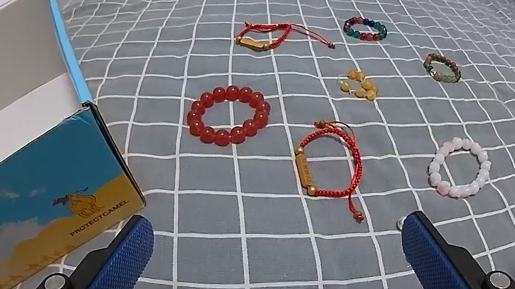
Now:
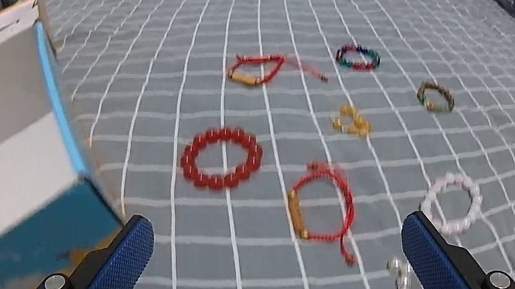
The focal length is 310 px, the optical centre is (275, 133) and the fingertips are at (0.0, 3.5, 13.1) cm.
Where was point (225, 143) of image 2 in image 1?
[233, 101]
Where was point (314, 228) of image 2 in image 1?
[322, 184]
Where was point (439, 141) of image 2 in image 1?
[446, 108]
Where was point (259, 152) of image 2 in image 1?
[267, 109]
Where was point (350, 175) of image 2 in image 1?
[358, 135]
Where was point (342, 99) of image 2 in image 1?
[349, 65]
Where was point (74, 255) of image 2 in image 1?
[73, 200]
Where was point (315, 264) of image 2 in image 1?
[322, 220]
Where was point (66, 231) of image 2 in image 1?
[69, 172]
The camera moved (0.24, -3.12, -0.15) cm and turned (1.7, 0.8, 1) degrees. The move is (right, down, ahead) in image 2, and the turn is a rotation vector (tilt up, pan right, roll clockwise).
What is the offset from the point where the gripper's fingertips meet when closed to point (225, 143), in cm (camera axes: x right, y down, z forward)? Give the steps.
Same point in image 1: (233, 101)
Lens distortion: small
Without the rotation = (233, 101) rotated by (-1.7, -0.8, -1) degrees = (228, 111)
Disparity in y = 111 - 143 = -32 px
Pixels from centre = 111 - 133 = -22 px
Depth = (focal length × move down - pixels from centre × move ahead) / disparity = (310 × (-3.12) - (-22) × (-0.15)) / (-32) = (-967.2 - 3.3) / (-32) = -970.5 / (-32) = 30.3 cm
Right of the camera = (x - centre x) × depth / focal length = (225 - 275) × 30.3 / 310 = -4.9 cm
Down from the camera = (y - centre y) × depth / focal length = (143 - 133) × 30.3 / 310 = 1.0 cm
Offset = (right, down, depth) - fingertips = (-4.9, 1.0, 30.3) - (0.0, 3.5, 13.1) = (-4.9, -2.5, 17.2) cm
Would closing now pinch that exact spot? no
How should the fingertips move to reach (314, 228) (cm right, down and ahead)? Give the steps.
Same point in image 1: (322, 184)
Lens distortion: too large to triangulate
Depth by eye ≈ 25.1 cm
Right of the camera ≈ 3.3 cm
Down from the camera ≈ 8.0 cm
Offset = (right, down, depth) - fingertips = (3.3, 8.0, 25.1) - (0.0, 3.5, 13.1) = (3.3, 4.5, 12.0) cm
Would closing now pinch that exact spot? no
